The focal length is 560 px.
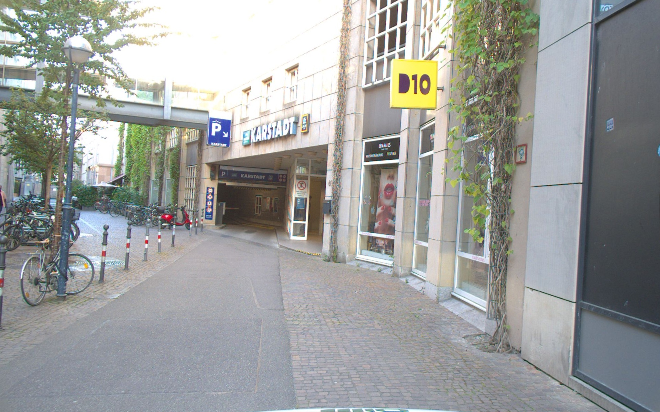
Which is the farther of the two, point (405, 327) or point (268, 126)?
point (268, 126)

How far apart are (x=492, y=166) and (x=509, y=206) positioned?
489 millimetres

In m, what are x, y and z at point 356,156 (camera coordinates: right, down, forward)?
(0.59, -1.22, 15.24)

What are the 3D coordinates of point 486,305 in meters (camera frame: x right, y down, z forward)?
(2.17, 1.41, 8.01)

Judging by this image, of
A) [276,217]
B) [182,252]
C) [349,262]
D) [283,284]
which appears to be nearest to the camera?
[283,284]

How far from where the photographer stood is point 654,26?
410 centimetres

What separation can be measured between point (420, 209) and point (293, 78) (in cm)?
933

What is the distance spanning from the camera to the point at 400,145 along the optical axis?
13088 millimetres

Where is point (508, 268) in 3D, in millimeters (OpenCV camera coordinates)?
(2039, 740, 6536)

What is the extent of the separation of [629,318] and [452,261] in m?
5.33

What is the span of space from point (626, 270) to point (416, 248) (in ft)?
26.6

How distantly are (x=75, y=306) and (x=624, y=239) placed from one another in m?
7.44

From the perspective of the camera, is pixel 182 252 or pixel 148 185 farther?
pixel 148 185

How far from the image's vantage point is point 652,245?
4021 millimetres

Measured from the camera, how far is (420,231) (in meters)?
12.5

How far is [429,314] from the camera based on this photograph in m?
8.19

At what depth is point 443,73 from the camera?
9912 millimetres

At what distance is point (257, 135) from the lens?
2141 centimetres

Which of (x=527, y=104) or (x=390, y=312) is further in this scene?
(x=390, y=312)

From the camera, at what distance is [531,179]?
5994mm

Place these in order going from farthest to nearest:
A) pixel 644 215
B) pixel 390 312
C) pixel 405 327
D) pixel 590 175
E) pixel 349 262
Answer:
pixel 349 262
pixel 390 312
pixel 405 327
pixel 590 175
pixel 644 215

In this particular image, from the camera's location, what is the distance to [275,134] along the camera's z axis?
1991cm

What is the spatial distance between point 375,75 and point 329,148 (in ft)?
8.85
